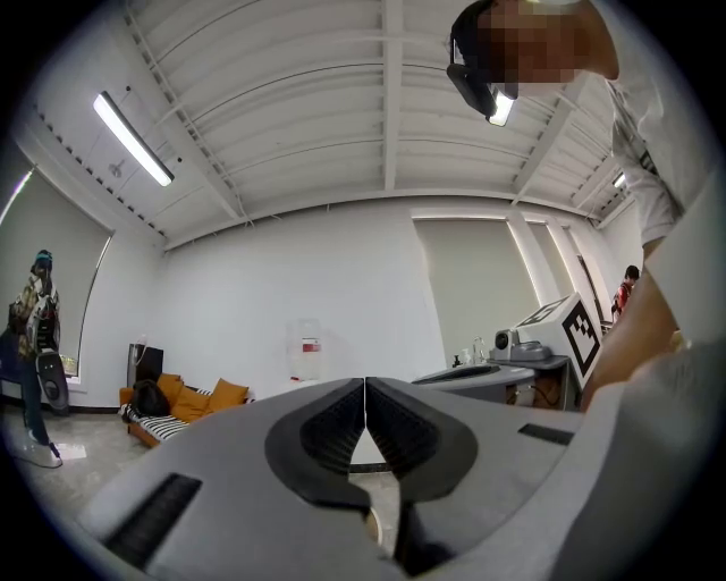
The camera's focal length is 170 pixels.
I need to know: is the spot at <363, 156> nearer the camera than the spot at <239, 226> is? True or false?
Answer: True.
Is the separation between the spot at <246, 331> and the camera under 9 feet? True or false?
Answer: True.
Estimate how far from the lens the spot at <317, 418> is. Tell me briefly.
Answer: Estimated at 0.2 feet.
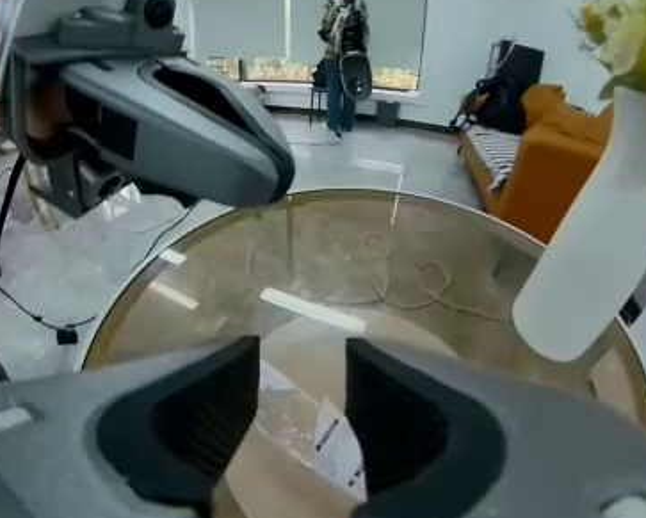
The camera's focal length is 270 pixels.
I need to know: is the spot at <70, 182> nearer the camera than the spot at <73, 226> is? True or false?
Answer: True.
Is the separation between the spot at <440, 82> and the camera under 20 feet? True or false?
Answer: True.
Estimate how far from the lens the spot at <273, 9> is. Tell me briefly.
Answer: Estimated at 8.6 feet.
